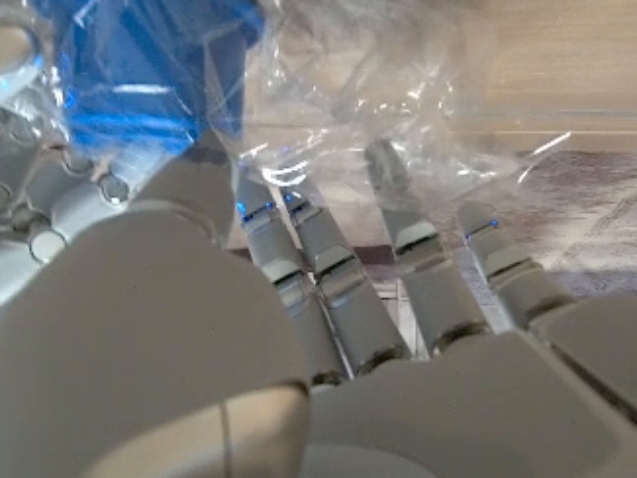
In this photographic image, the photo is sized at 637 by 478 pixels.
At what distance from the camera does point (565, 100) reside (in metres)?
0.29

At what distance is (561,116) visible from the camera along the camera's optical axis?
0.35 m

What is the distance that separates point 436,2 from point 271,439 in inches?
5.71

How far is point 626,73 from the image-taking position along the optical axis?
232 mm

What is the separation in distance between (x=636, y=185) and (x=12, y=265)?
66.1 cm

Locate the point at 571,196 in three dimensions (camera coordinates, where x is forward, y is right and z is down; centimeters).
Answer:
(57.5, 33.0, -5.0)

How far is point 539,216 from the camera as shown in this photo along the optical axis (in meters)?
0.58

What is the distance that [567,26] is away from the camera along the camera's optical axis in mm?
173

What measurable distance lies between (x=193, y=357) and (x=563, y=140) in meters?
0.54

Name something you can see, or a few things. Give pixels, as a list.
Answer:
- crinkled cellophane [334,53]

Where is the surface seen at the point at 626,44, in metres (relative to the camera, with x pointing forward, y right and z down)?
(0.190, 0.131, -0.076)

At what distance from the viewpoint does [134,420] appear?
0.143 feet

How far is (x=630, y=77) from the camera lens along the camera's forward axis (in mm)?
239

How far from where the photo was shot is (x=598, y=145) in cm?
52.5
